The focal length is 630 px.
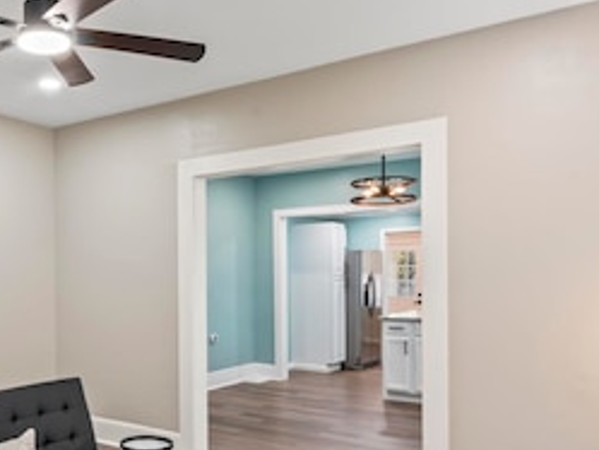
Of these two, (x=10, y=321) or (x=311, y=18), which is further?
(x=10, y=321)

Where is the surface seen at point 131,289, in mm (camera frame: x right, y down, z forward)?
(-1452, 557, 5243)

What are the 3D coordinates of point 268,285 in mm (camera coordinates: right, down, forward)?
(-501, 834, 8815)

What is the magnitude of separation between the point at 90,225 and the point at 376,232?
18.2 ft

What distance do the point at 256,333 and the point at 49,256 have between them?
3.80m

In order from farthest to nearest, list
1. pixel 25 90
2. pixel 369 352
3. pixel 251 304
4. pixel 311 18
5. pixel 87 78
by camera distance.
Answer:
pixel 369 352
pixel 251 304
pixel 25 90
pixel 311 18
pixel 87 78

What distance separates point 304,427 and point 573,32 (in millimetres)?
3925

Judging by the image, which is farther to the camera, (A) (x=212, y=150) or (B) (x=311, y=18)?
(A) (x=212, y=150)

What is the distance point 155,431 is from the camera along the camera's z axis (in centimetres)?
504

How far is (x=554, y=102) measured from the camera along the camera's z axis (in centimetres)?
405

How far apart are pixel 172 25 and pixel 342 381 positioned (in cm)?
633

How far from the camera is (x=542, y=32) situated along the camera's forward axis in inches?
161

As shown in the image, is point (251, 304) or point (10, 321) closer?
point (10, 321)

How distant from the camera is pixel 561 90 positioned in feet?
13.3

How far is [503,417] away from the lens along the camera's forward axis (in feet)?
13.3

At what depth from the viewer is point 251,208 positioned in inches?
343

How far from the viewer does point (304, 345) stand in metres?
9.54

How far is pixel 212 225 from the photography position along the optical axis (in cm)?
783

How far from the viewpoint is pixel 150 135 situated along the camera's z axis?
5225mm

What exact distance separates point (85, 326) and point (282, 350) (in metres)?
3.82

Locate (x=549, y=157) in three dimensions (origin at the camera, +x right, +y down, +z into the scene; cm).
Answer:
(128, -35, 405)

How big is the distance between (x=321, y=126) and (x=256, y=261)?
14.4ft

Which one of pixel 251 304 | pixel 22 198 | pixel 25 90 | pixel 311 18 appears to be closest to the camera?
pixel 311 18
